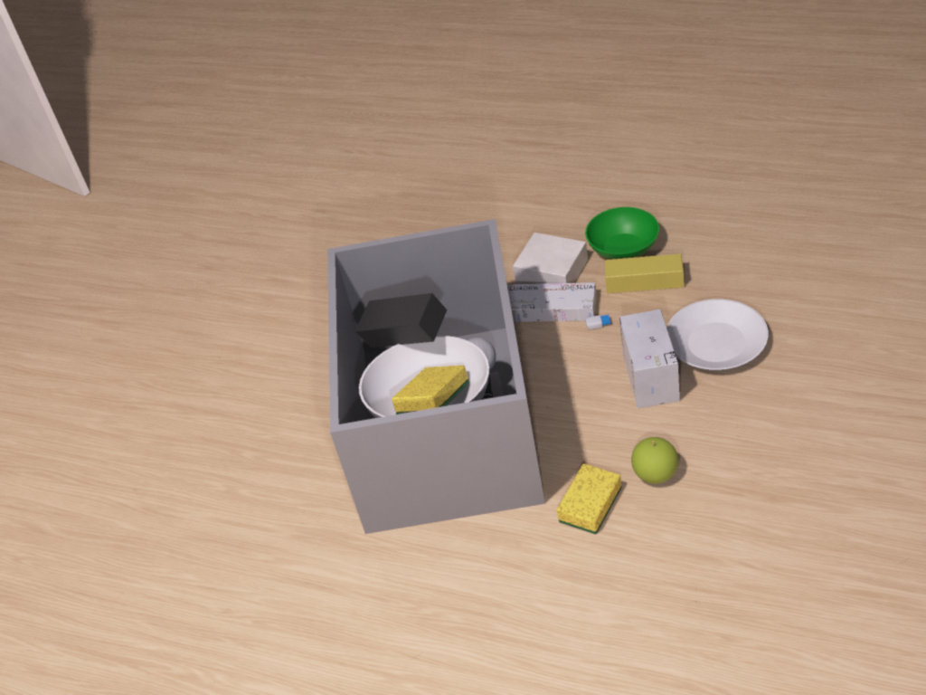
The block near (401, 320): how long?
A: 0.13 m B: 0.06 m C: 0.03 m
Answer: A
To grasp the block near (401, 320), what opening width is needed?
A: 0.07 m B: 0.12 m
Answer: A
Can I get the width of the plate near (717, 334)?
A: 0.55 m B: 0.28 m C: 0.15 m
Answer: C
